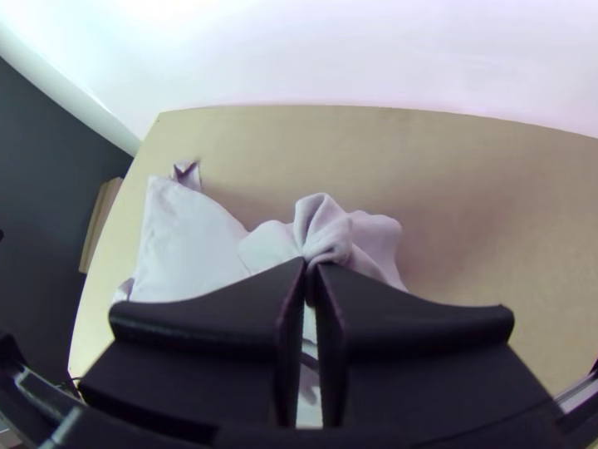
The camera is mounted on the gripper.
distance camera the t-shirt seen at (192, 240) Looking through the camera, the t-shirt seen at (192, 240) is about 15 inches away.
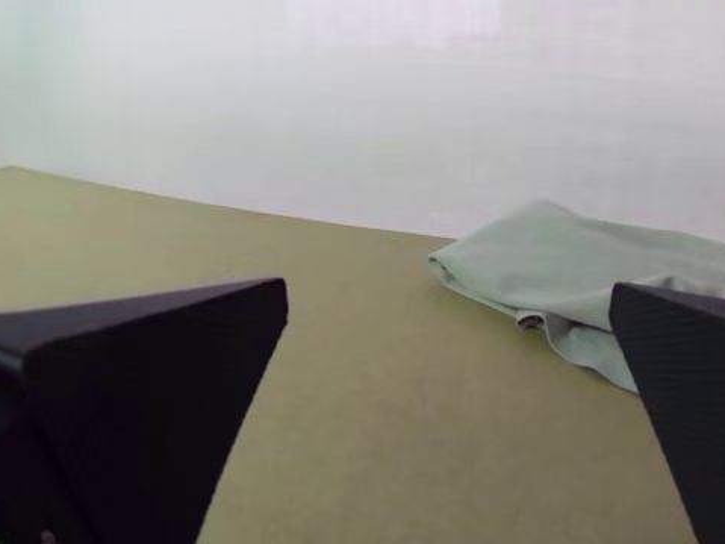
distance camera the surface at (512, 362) Looking through the camera, the surface at (512, 362) is about 14 inches away.
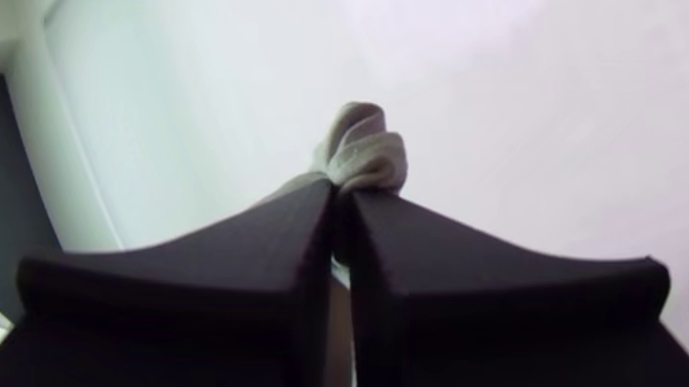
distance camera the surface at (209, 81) Looking through the camera, the surface at (209, 81) is about 34 inches away.
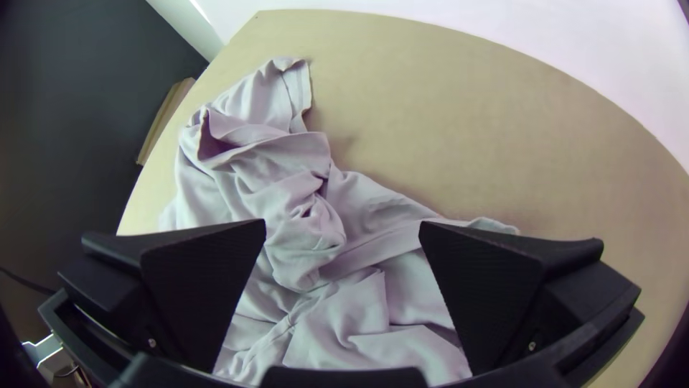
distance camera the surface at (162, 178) Looking through the camera, the surface at (162, 178) is about 14 inches away.
